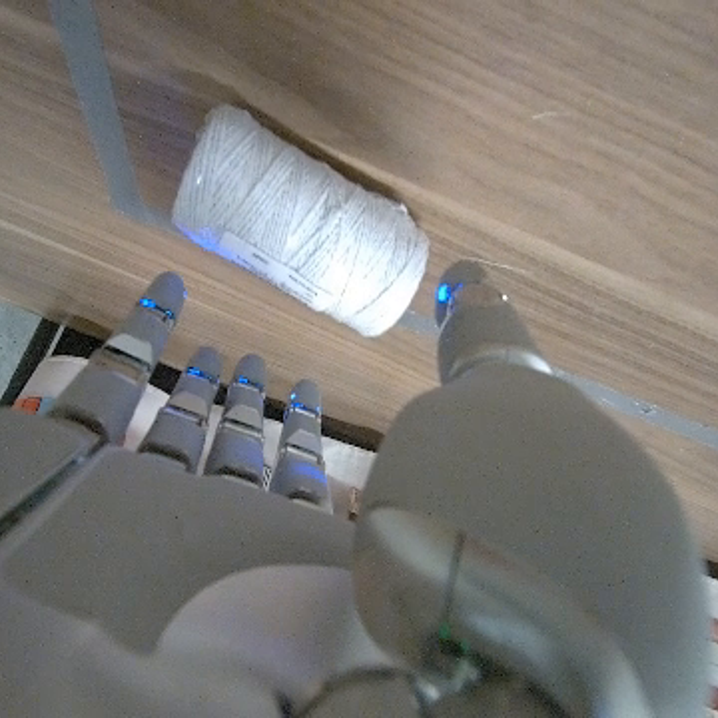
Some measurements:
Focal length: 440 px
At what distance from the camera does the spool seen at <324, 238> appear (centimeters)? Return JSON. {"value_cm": 17.0}
